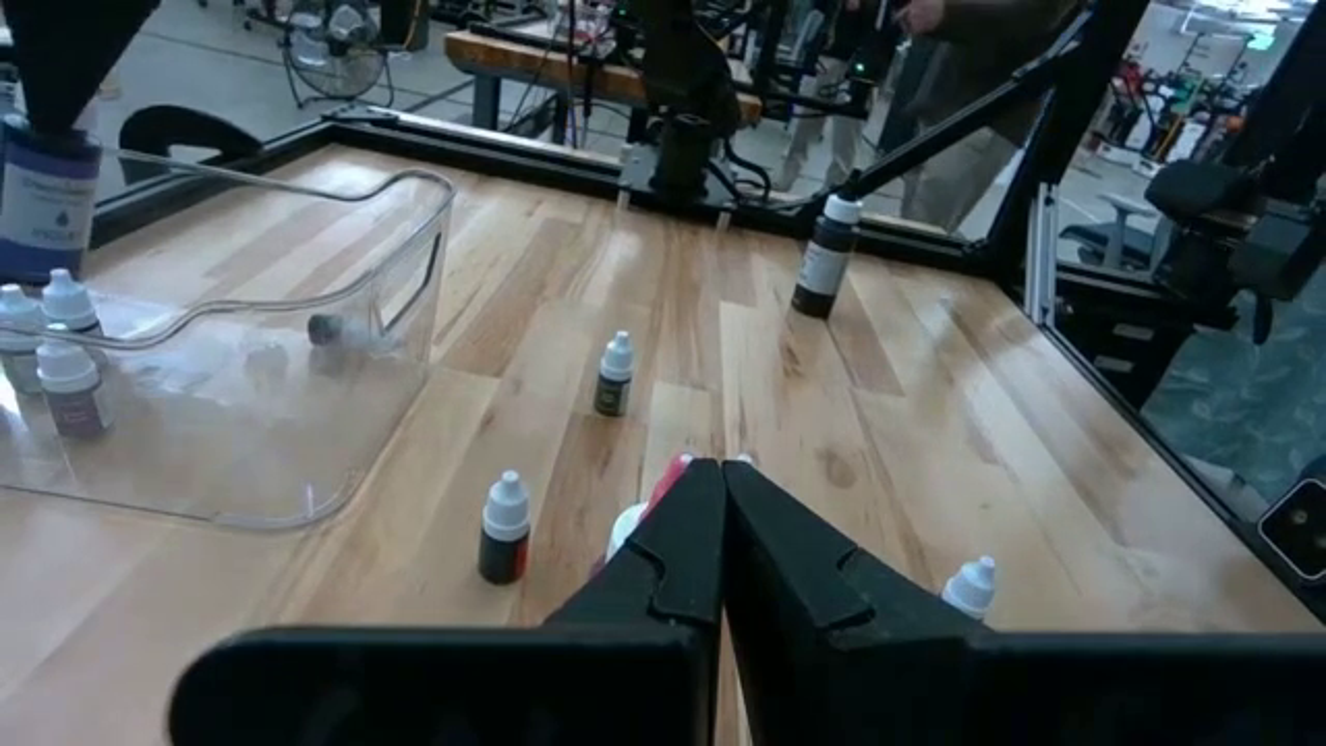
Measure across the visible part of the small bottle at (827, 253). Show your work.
Real span ≈ 9.5 cm
Edges: (808, 315), (844, 199)
Span in the image = √((844 - 808)² + (315 - 199)²) = 121 px
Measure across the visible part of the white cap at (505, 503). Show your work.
Real span ≈ 2.6 cm
Edges: (505, 471), (505, 539)
Span in the image = 539 - 471 = 68 px
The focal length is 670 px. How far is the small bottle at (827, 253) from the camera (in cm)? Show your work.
Distance = focal length · real span / span in the image = 670 · 9.5 / 121 = 52.6 cm
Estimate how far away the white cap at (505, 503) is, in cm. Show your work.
Distance = focal length · real span / span in the image = 670 · 2.6 / 68 = 25.6 cm
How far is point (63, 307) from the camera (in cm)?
29.5
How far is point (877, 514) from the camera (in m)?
0.35
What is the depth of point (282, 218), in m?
0.52
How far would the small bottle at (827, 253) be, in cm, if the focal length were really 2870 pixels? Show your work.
Distance = focal length · real span / span in the image = 2870 · 9.5 / 121 = 225.3 cm
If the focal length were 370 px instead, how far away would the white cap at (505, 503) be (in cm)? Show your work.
Distance = focal length · real span / span in the image = 370 · 2.6 / 68 = 14.1 cm
